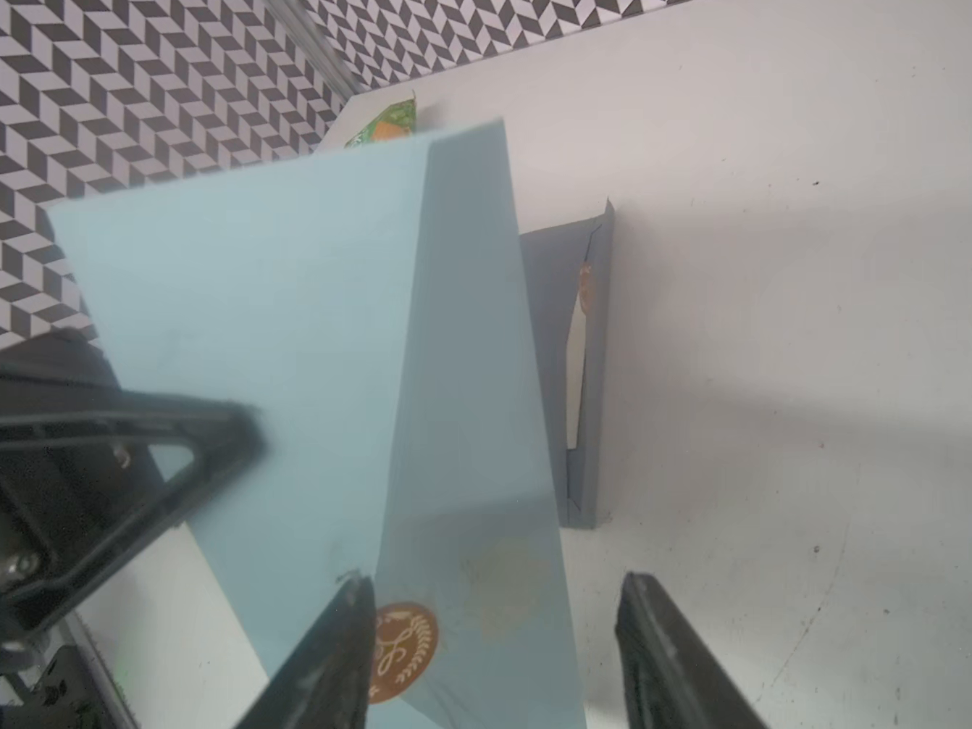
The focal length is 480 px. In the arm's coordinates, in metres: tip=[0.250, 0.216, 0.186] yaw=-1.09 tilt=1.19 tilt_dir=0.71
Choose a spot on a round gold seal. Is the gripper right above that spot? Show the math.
Round gold seal: pixel (403, 646)
Where the gripper would land: (666, 673)
Offset right in the image ≈ -0.033 m
Offset up in the image ≈ -0.004 m
Image right, in the arm's axes = (cos(yaw), sin(yaw)) = (cos(-1.09), sin(-1.09)) = (0.462, -0.887)
Image up, in the arm's axes = (-sin(yaw), cos(yaw)) = (0.887, 0.462)
Move = offset right × image right + offset up × image up = -0.033 × (0.462, -0.887) + (-0.004) × (0.887, 0.462) = (-0.019, 0.027) m
Goal = tip + move = (0.250, 0.216) + (-0.019, 0.027) = (0.231, 0.243) m
Length of the move = √((-0.019)² + 0.027²) = 0.033 m
Lined up (within 0.02 m)? 0.033 ≥ 0.02, so no
